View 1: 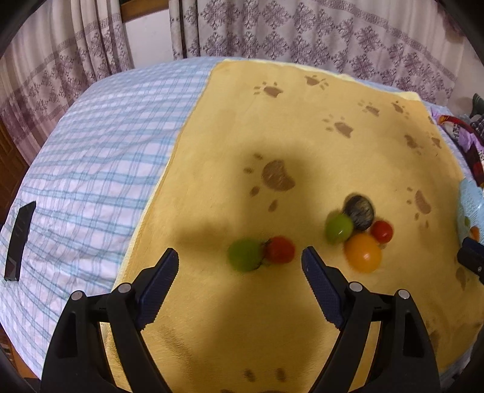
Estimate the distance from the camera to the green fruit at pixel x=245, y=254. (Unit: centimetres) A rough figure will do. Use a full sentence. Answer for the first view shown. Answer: The green fruit at pixel x=245, y=254 has a depth from the camera of 15 cm.
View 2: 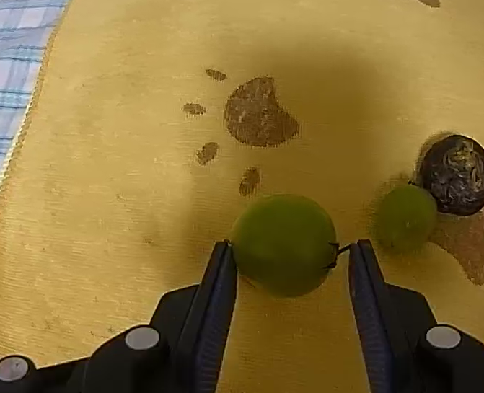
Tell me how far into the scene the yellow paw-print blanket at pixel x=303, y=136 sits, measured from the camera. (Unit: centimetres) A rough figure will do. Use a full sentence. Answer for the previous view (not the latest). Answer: The distance between the camera and the yellow paw-print blanket at pixel x=303, y=136 comes out to 25 cm.
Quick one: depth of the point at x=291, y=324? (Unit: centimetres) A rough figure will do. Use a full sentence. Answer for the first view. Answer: The distance from the camera to the point at x=291, y=324 is 13 cm.
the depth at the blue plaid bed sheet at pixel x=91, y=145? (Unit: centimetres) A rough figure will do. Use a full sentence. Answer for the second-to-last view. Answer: From the lens, the blue plaid bed sheet at pixel x=91, y=145 is about 25 cm away.
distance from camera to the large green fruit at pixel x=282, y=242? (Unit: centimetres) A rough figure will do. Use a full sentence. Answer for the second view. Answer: The large green fruit at pixel x=282, y=242 has a depth from the camera of 12 cm.
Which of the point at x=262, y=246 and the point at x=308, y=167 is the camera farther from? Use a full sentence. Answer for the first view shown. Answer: Seen from the camera, of the point at x=262, y=246 and the point at x=308, y=167 the further one is the point at x=308, y=167.
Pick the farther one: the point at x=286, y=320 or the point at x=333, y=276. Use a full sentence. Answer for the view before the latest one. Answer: Of the point at x=286, y=320 and the point at x=333, y=276, the one farther from the camera is the point at x=286, y=320.
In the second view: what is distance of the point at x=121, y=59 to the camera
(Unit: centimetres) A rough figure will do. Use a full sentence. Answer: The camera is separated from the point at x=121, y=59 by 25 cm.
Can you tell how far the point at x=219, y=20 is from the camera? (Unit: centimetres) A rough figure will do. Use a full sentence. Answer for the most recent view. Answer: In camera coordinates, the point at x=219, y=20 has a depth of 26 cm.
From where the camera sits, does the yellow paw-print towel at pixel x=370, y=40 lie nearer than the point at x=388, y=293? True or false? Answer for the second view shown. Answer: false
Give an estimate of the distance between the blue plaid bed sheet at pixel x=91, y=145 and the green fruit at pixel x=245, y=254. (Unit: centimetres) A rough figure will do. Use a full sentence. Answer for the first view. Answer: As the crow flies, the blue plaid bed sheet at pixel x=91, y=145 to the green fruit at pixel x=245, y=254 is 33 cm.
